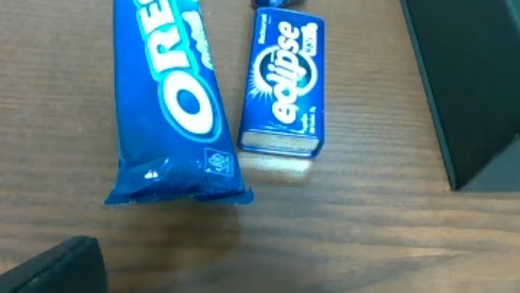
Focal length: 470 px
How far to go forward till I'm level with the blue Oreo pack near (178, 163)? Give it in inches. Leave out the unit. 3.1
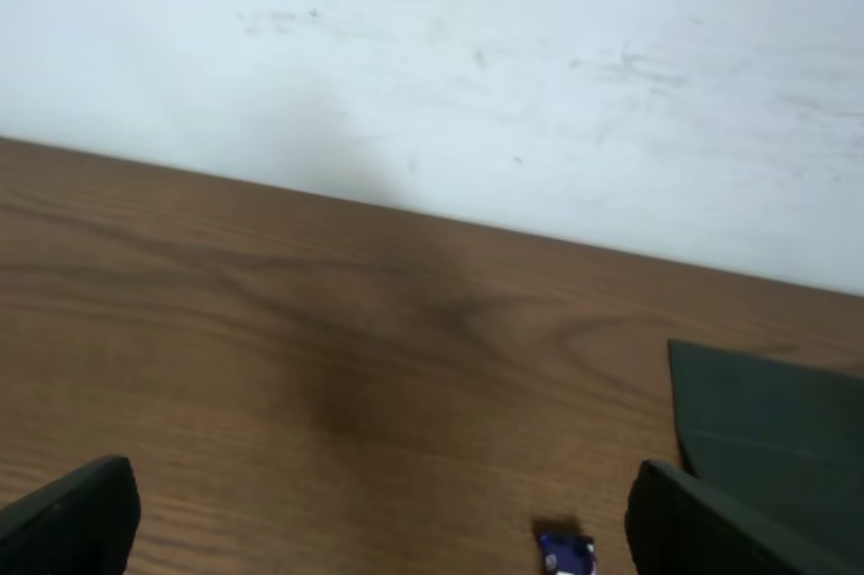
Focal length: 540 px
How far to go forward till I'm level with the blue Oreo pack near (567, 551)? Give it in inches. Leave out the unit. 6.2
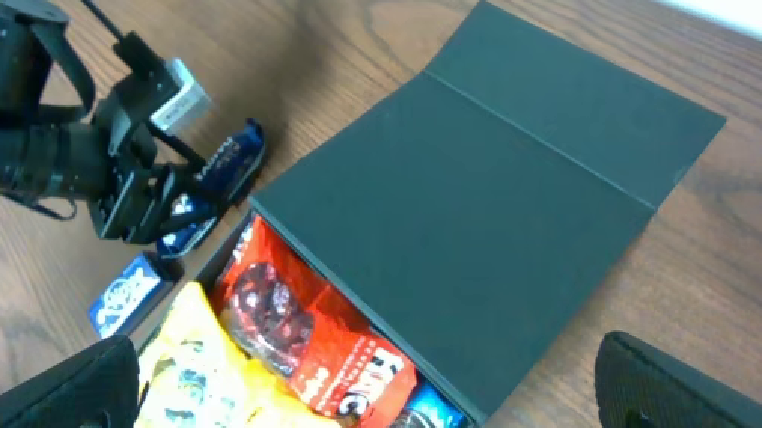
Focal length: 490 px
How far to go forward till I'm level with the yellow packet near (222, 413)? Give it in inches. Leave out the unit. 6.0
